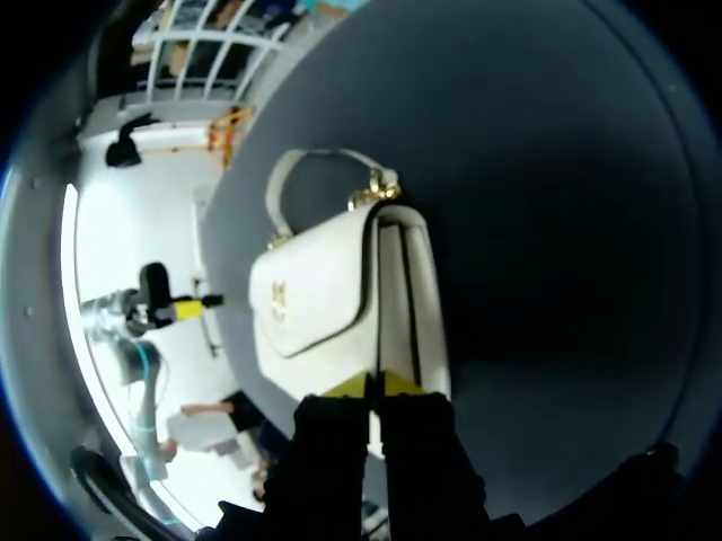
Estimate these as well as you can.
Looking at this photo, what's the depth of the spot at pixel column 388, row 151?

Around 15.3 centimeters.

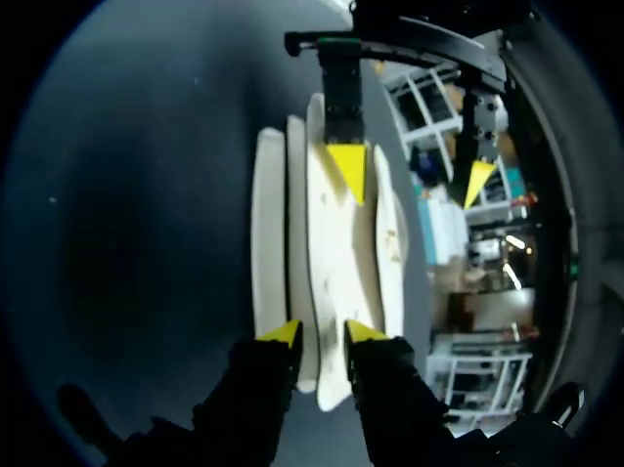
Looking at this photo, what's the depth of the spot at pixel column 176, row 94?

Around 10.5 centimeters.

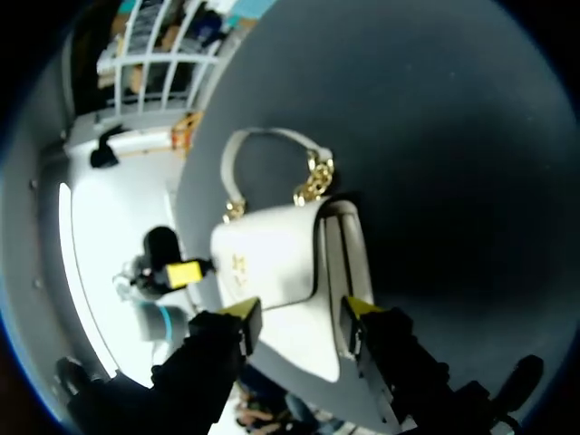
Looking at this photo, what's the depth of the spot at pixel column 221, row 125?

Around 27.3 centimeters.

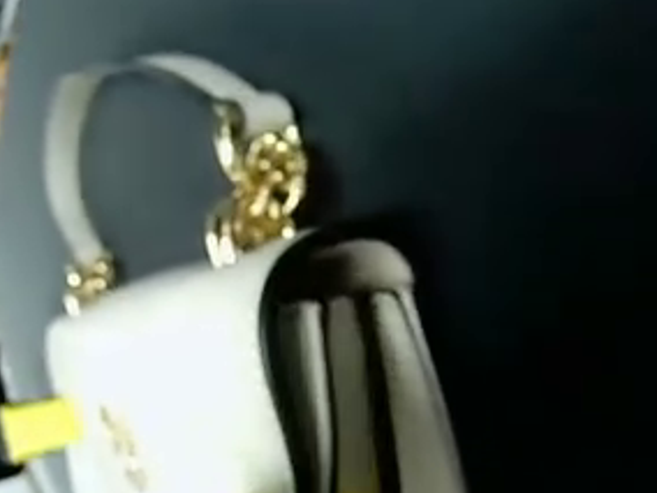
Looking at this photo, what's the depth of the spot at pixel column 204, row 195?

Around 16.1 centimeters.

